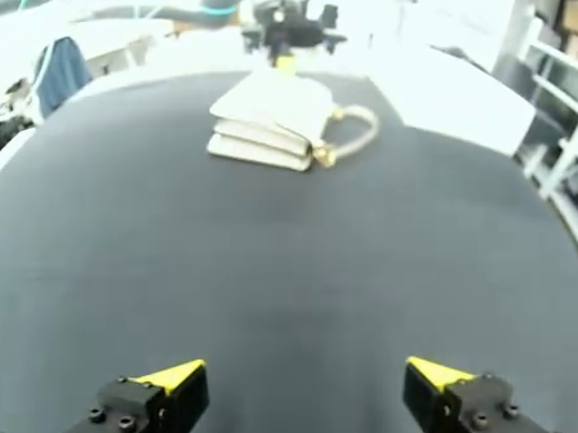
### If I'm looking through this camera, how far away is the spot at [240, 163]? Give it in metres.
about 0.349 metres

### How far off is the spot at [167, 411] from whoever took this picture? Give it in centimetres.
about 6.7 centimetres

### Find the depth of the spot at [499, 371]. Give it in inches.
about 6.6 inches

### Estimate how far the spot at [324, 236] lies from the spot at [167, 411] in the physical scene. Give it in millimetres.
about 219 millimetres

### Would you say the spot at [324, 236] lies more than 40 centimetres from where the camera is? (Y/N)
N

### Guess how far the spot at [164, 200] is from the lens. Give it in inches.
about 11.6 inches

